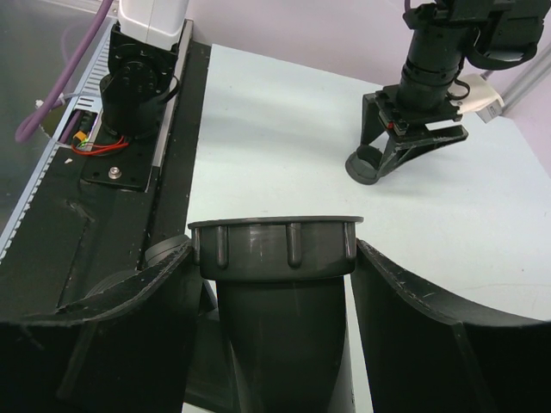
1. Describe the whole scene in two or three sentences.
In the foreground, black gripper fingers sit on either side of a black, cup-like part with a ribbed rim. Behind it is a white work surface, with another black robotic gripper at the upper right beside a small dark round part. On the left are black and metal framing, a black and white mechanism, a purple cable and some red wires.
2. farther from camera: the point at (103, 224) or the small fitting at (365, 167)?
the small fitting
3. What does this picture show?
It shows a close view of a black gripper at a black ribbed part above a white work surface, with another robotic gripper in the background.
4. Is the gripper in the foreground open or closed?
Closed around a part
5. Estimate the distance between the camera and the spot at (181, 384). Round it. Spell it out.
four inches
